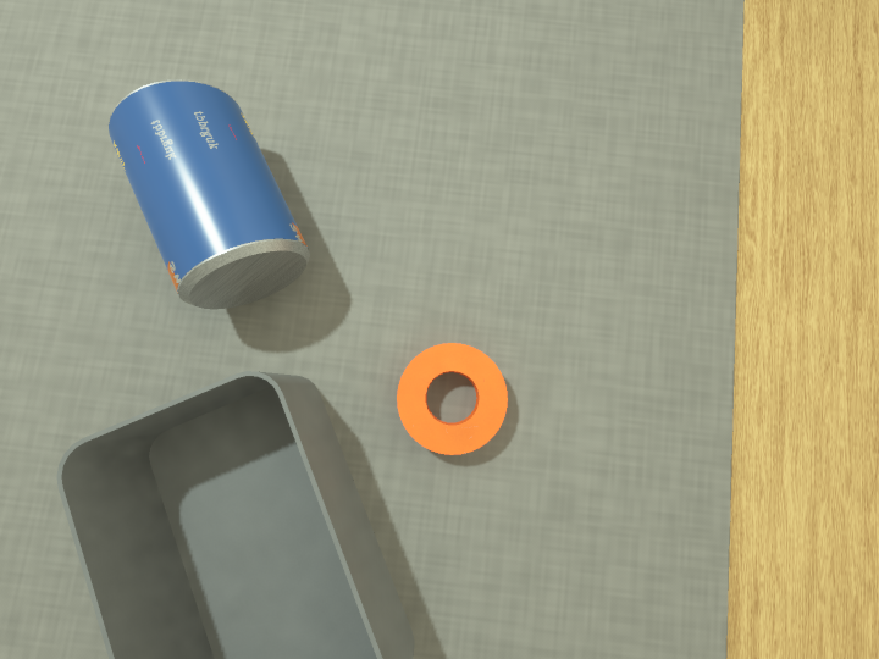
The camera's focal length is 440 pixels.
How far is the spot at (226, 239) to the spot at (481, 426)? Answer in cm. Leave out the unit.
17.1
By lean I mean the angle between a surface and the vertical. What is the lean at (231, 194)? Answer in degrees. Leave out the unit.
61
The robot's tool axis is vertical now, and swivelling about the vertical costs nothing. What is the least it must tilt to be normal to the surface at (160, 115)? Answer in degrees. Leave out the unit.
6
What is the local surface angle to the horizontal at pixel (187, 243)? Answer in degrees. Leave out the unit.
17
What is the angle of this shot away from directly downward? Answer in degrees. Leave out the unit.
8
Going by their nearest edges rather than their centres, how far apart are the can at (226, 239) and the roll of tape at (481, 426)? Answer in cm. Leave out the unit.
8.7
